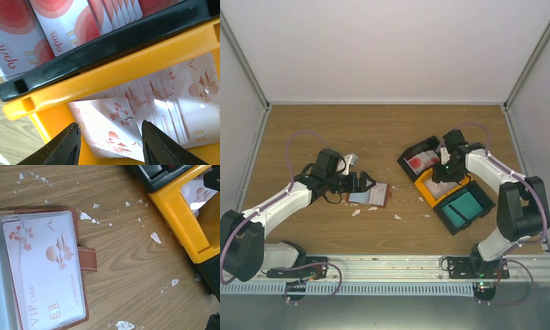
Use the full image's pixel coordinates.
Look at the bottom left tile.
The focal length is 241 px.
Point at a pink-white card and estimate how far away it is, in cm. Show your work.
Pixel: (46, 273)
Edge pixels: (36, 213), (55, 329)
Size in the image = √((55 - 36)² + (329 - 213)²) = 118 px
Real size ≈ 9.5 cm
Depth = focal length × real size / size in the image = 241 × 9.5 / 118 = 19.4 cm
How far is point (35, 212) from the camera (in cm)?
19.2
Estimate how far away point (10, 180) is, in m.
0.189
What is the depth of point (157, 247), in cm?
30.8
